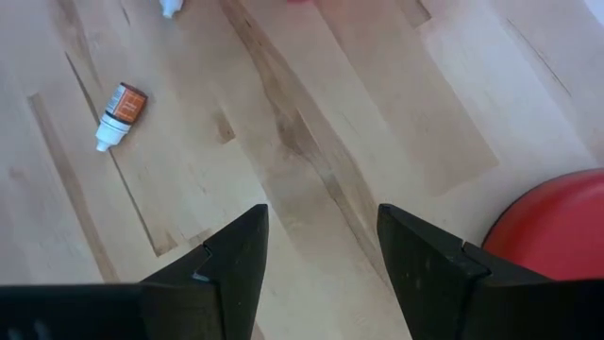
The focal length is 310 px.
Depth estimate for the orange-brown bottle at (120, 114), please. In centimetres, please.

About 20.2 centimetres.

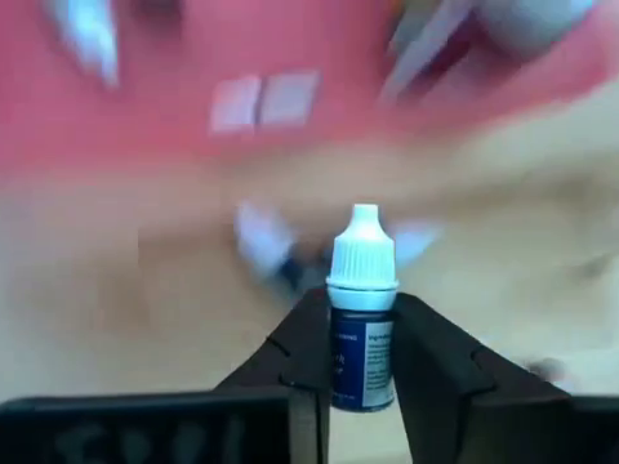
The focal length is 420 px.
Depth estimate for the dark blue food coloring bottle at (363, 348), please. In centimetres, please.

About 8.7 centimetres.

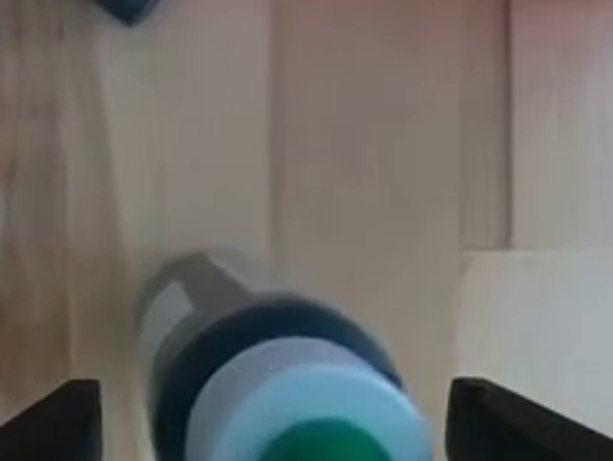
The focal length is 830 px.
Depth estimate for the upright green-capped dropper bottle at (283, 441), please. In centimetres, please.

About 9.0 centimetres.

